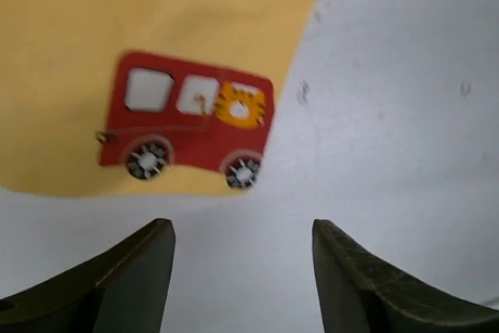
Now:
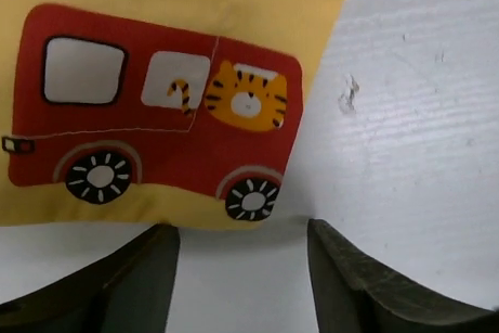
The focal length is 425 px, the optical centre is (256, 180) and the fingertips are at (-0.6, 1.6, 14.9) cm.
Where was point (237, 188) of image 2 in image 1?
[233, 165]
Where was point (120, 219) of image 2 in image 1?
[156, 190]
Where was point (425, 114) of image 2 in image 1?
[351, 101]
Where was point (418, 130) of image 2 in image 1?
[347, 111]
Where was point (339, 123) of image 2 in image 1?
[298, 110]
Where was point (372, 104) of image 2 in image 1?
[318, 97]
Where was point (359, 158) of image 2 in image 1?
[312, 133]
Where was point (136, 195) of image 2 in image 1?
[168, 173]
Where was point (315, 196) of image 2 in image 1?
[285, 163]
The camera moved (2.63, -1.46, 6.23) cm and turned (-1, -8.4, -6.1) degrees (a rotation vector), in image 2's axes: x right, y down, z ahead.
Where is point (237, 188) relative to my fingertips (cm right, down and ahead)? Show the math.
Match in image 1: (233, 165)
Lens distortion: small
With the camera's turn undone = (233, 165) rotated by (1, 8.4, 6.1) degrees = (297, 158)
Parallax in x = 297 − 237 = 60 px
Pixels from centre = 297 − 256 = 41 px
Depth = (focal length × move right − pixels from centre × move ahead) ÷ parallax = (425 × 2.63 − 41 × 6.23) ÷ 60 = (1117.75 − 255.43) ÷ 60 = 862.32 ÷ 60 = 14.4 cm
Right of the camera = (x − centre x) × depth ÷ focal length = (237 − 256) × 14.4 ÷ 425 = -0.6 cm
Down from the camera = (y − centre y) × depth ÷ focal length = (188 − 180) × 14.4 ÷ 425 = 0.3 cm
From the fingertips = (right, down, depth) − fingertips = (-0.6, 0.3, 14.4) − (-0.6, 1.6, 14.9) = (0.0, -1.3, -0.5) cm
Between the fingers? maybe
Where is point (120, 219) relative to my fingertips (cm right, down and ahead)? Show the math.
Match in image 1: (156, 190)
Lens distortion: small
With the camera's turn undone = (156, 190) rotated by (1, 8.4, 6.1) degrees = (220, 175)
Parallax in x = 220 − 120 = 100 px
Pixels from centre = 220 − 256 = -36 px
Depth = (focal length × move right − pixels from centre × move ahead) ÷ parallax = (425 × 2.63 − (-36) × 6.23) ÷ 100 = (1117.75 − (-224.28)) ÷ 100 = 1342.03 ÷ 100 = 13.4 cm
Right of the camera = (x − centre x) × depth ÷ focal length = (120 − 256) × 13.4 ÷ 425 = -4.3 cm
Down from the camera = (y − centre y) × depth ÷ focal length = (219 − 180) × 13.4 ÷ 425 = 1.2 cm
From the fingertips = (right, down, depth) − fingertips = (-4.3, 1.2, 13.4) − (-0.6, 1.6, 14.9) = (-3.7, -0.4, -1.5) cm
Between the fingers? maybe
